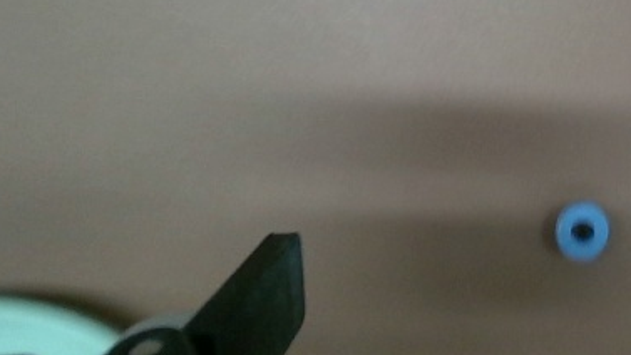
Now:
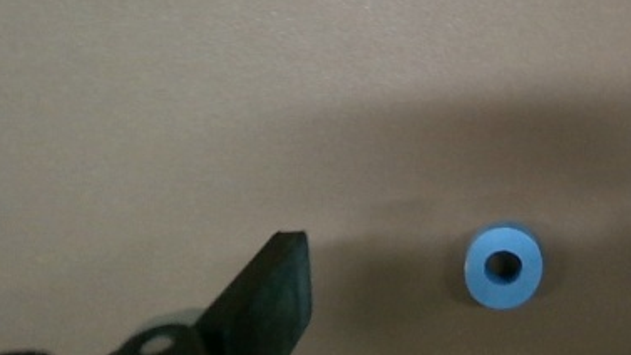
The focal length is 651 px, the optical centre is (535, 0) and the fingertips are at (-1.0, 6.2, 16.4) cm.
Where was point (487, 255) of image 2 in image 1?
[574, 221]
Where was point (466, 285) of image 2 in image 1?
[556, 239]
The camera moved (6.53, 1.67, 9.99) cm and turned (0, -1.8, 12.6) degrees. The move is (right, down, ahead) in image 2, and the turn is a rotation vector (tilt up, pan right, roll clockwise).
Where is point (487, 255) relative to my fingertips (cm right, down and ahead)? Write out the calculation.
Same point in image 1: (574, 221)
Lens distortion: small
Corrected for the turn = (574, 221) rotated by (0, 1.8, -12.6) degrees = (642, 206)
Disparity in x = 642 - 487 = 155 px
Pixels from centre = 642 - 535 = 107 px
Depth = (focal length · move right - pixels from centre · move ahead) / disparity = (651 · 6.53 - 107 · 9.99) / 155 = (4251.03 - 1068.93) / 155 = 3182.1 / 155 = 20.5 cm
Right of the camera = (x - centre x) · depth / focal length = (487 - 535) · 20.5 / 651 = -1.5 cm
Down from the camera = (y - centre y) · depth / focal length = (255 - 0) · 20.5 / 651 = 8.0 cm
Offset = (right, down, depth) - fingertips = (-1.5, 8.0, 20.5) - (-1.0, 6.2, 16.4) = (-0.5, 1.8, 4.1) cm
Between the fingers? no
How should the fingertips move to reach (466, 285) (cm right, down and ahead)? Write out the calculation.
Same point in image 1: (556, 239)
Lens distortion: small
Corrected for the turn = (556, 239) rotated by (0, 1.8, -12.6) degrees = (628, 227)
Disparity in x = 628 - 466 = 162 px
Pixels from centre = 628 - 535 = 93 px
Depth = (focal length · move right - pixels from centre · move ahead) / disparity = (651 · 6.53 - 93 · 9.99) / 162 = (4251.03 - 929.07) / 162 = 3321.96 / 162 = 20.5 cm
Right of the camera = (x - centre x) · depth / focal length = (466 - 535) · 20.5 / 651 = -2.2 cm
Down from the camera = (y - centre y) · depth / focal length = (285 - 0) · 20.5 / 651 = 9.0 cm
Offset = (right, down, depth) - fingertips = (-2.2, 9.0, 20.5) - (-1.0, 6.2, 16.4) = (-1.2, 2.8, 4.1) cm
Between the fingers? no
